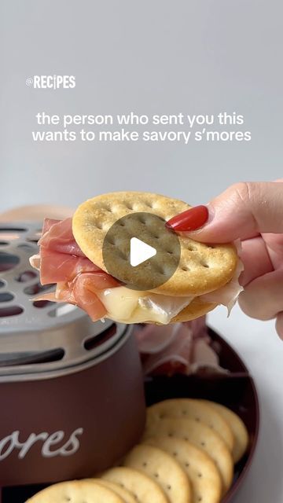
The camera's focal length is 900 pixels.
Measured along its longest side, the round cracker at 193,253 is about six centimetres.
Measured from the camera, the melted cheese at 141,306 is thirty-three centimetres away.
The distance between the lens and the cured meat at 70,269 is thirty-five centimetres.
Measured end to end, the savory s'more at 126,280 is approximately eight centimetres.
